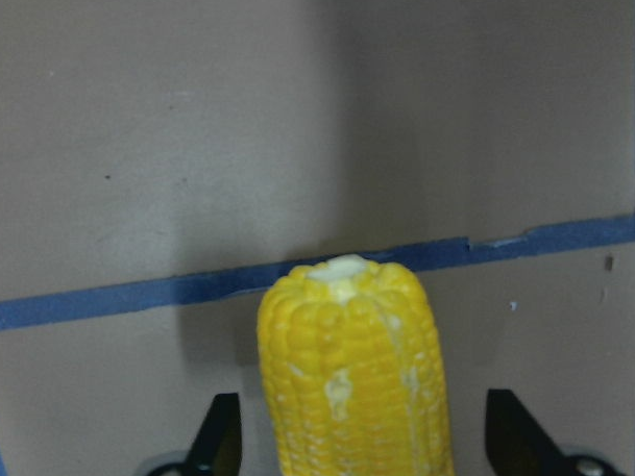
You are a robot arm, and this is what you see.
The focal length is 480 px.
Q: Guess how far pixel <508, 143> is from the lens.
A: 15.6 cm, roughly.
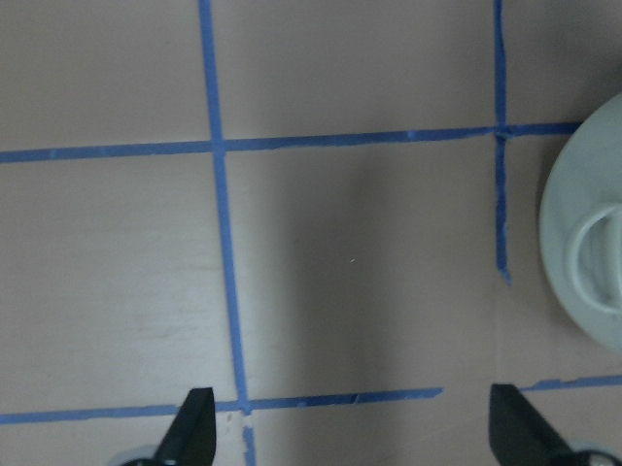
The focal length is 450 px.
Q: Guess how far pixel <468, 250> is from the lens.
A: 41.3 cm, roughly.
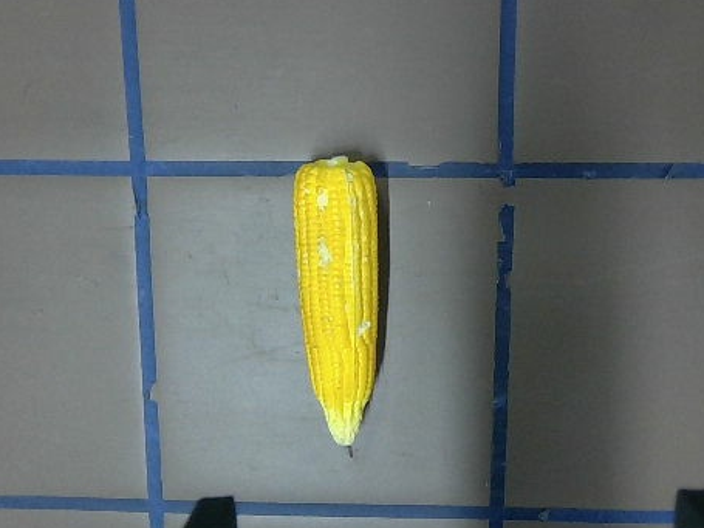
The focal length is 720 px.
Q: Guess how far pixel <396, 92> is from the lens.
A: 45.1 cm, roughly.
